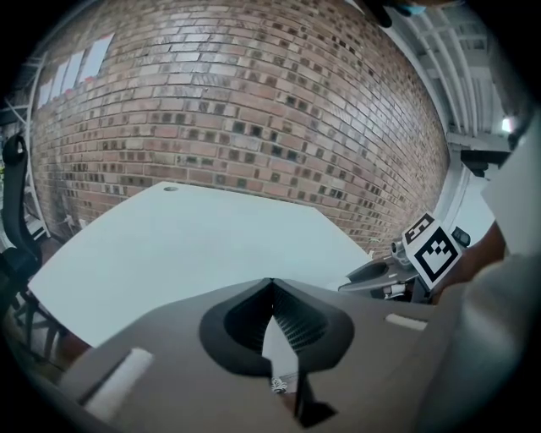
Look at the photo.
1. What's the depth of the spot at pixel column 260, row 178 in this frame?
Approximately 59.0 cm
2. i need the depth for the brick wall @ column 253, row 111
Approximately 45.0 cm
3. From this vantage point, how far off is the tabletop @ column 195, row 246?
Approximately 22.6 cm
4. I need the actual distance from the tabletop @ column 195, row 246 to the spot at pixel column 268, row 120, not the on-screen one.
Approximately 55.6 cm
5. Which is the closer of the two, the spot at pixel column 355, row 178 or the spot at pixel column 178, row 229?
The spot at pixel column 178, row 229
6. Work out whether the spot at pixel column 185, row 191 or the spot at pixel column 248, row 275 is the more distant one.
The spot at pixel column 185, row 191
